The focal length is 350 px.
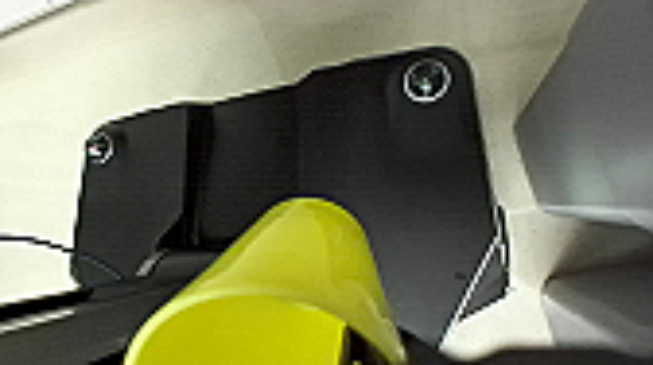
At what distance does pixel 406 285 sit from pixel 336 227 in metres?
0.29

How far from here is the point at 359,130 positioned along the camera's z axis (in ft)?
1.49

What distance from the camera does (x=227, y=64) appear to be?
0.87m

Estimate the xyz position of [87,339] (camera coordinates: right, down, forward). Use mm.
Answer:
(-132, 87, 194)

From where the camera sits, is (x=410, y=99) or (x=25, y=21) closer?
(x=410, y=99)

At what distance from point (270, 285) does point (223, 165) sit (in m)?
0.50

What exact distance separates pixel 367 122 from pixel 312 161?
0.09m

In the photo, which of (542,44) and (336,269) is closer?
(336,269)

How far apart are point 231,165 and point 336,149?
190mm

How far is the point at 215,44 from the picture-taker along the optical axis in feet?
2.91

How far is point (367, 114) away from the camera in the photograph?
45.6 centimetres

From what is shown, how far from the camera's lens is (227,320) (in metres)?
0.12

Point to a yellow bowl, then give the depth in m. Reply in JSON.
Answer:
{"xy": [281, 293], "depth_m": 0.086}

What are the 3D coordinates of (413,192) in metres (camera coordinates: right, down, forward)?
(0.105, 0.012, 0.420)

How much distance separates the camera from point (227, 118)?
1.922 feet

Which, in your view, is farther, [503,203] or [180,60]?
[180,60]

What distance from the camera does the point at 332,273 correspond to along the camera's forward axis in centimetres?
10.4

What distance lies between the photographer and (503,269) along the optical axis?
0.39m
